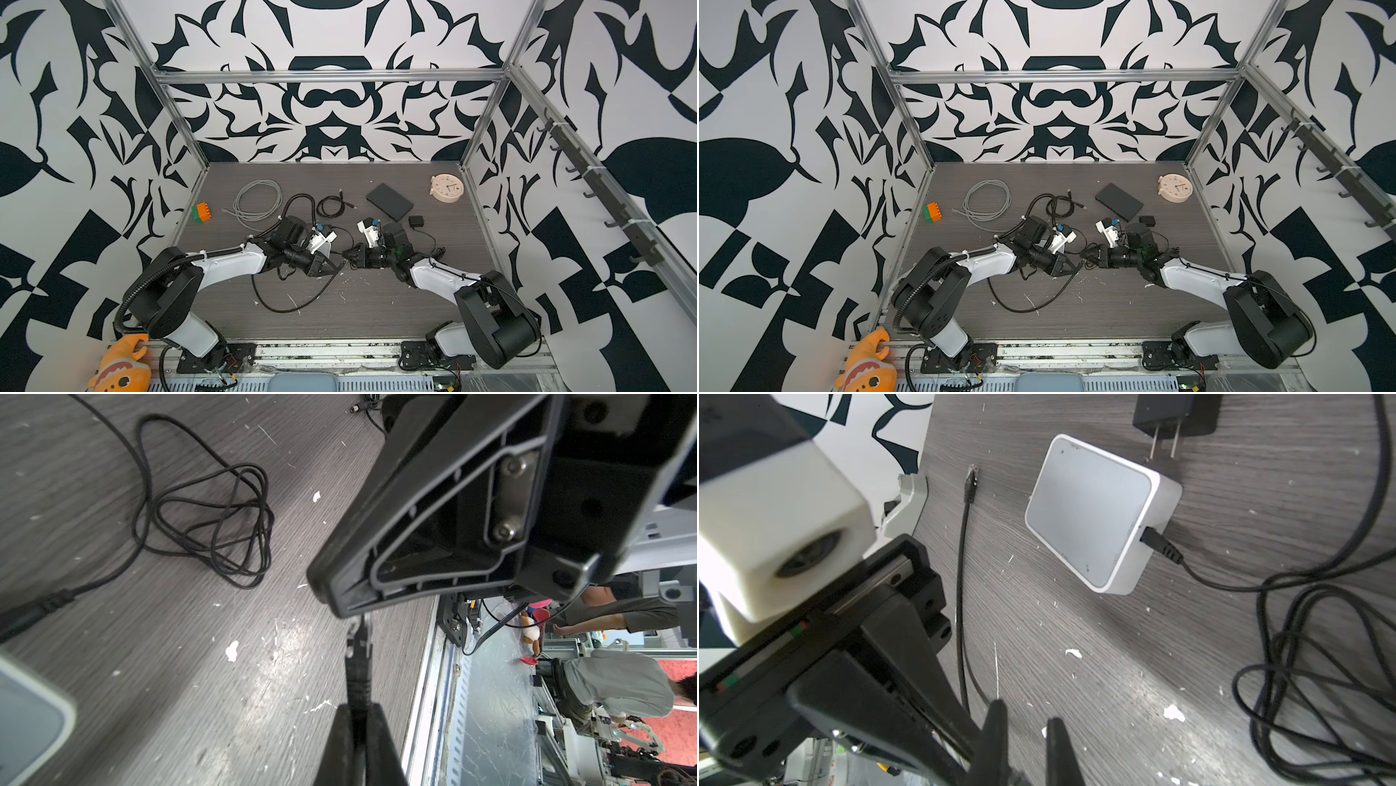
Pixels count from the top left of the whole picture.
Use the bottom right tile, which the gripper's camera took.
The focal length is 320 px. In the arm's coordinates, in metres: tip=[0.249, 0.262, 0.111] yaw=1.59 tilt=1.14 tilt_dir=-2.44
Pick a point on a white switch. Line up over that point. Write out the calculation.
White switch: at (1098, 517)
Spot straight below the gripper: (1208, 706)
Error right in the image ≈ -0.035 m
Error up in the image ≈ 0.094 m
Image right, in the arm's axes = (cos(yaw), sin(yaw)) = (cos(1.59), sin(1.59)) = (-0.019, 1.000)
Image up, in the arm's axes = (-sin(yaw), cos(yaw)) = (-1.000, -0.019)
Move = error right × image right + error up × image up = -0.035 × (-0.019, 1.000) + 0.094 × (-1.000, -0.019) = (-0.093, -0.037) m
New position = tip + move = (0.249, 0.262) + (-0.093, -0.037) = (0.156, 0.225) m
Length of the move = √((-0.093)² + (-0.037)²) = 0.100 m
Lined up to begin with (within 0.02 m)? 0.100 ≥ 0.02, so no
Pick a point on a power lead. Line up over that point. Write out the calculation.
Power lead: at (1161, 547)
Spot straight below the gripper: (1208, 706)
Error right in the image ≈ -0.003 m
Error up in the image ≈ 0.069 m
Image right, in the arm's axes = (cos(yaw), sin(yaw)) = (cos(1.59), sin(1.59)) = (-0.019, 1.000)
Image up, in the arm's axes = (-sin(yaw), cos(yaw)) = (-1.000, -0.019)
Move = error right × image right + error up × image up = -0.003 × (-0.019, 1.000) + 0.069 × (-1.000, -0.019) = (-0.069, -0.004) m
New position = tip + move = (0.249, 0.262) + (-0.069, -0.004) = (0.180, 0.258) m
Length of the move = √((-0.069)² + (-0.004)²) = 0.069 m
Lined up to begin with (within 0.02 m)? 0.069 ≥ 0.02, so no
